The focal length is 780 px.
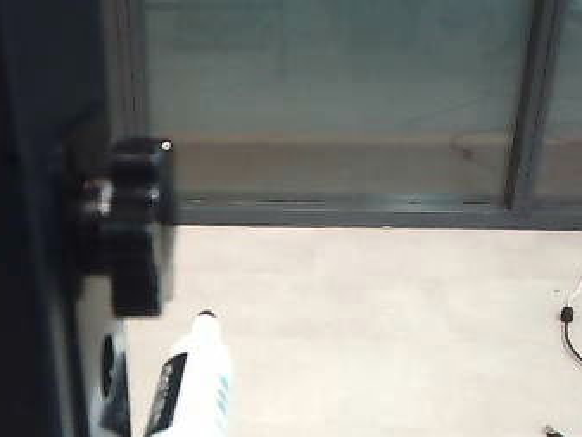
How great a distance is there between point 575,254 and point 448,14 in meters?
0.712

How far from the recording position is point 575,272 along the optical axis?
6.785 ft

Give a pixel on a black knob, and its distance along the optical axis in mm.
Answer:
(123, 216), 94 mm

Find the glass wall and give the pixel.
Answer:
(339, 18)

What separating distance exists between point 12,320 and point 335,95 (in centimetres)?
207.2

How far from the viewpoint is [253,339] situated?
1718 mm

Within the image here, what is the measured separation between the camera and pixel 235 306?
6.057 feet

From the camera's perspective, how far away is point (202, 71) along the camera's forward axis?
6.833 feet

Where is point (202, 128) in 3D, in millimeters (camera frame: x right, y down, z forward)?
(-240, -245, 2149)

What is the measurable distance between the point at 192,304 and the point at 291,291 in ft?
0.813

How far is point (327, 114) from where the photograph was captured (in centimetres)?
214.8

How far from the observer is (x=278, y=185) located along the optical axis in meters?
2.224

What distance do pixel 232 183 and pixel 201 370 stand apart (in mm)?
2076

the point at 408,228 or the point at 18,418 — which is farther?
the point at 408,228

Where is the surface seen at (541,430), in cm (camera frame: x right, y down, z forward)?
(45.2, 38.7, 145.9)

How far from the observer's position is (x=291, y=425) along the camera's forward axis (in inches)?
56.69

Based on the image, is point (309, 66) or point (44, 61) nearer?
point (44, 61)

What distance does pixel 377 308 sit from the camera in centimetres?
185.9

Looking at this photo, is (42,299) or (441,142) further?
(441,142)
